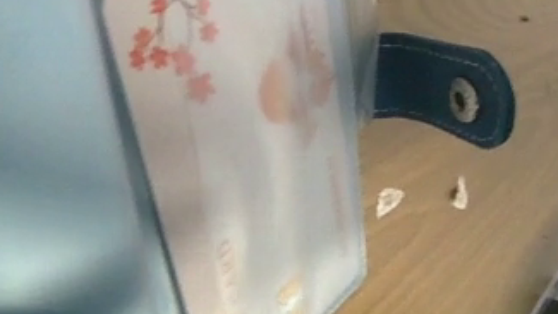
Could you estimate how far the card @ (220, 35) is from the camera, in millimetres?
114 millimetres.

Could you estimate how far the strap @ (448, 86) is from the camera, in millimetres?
148 millimetres.

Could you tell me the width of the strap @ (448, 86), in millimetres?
19 millimetres.

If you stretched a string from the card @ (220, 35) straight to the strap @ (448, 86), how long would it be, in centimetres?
5.9 centimetres.

